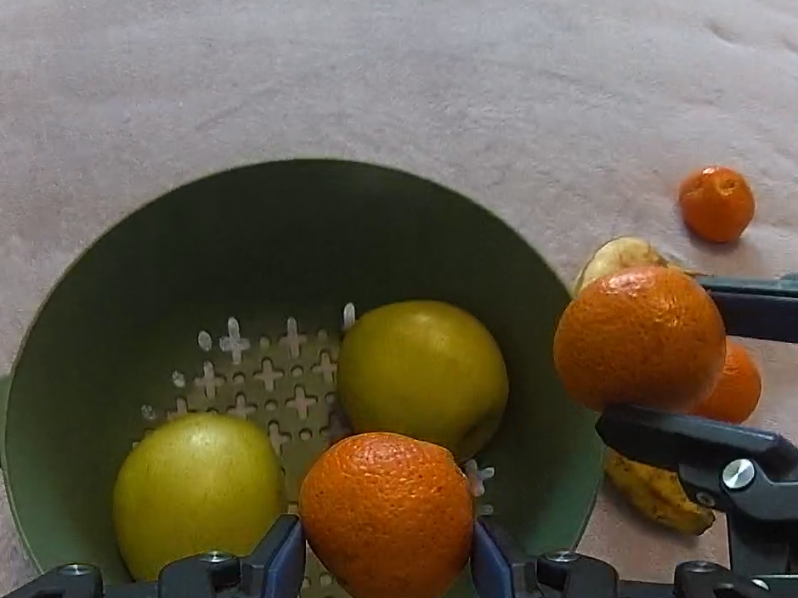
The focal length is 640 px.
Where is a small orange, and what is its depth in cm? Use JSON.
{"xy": [388, 509], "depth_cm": 14.2}
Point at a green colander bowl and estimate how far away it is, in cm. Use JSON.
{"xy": [218, 298], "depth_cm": 27.0}
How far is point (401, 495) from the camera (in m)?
0.143
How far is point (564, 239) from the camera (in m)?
0.331
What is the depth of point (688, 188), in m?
0.338
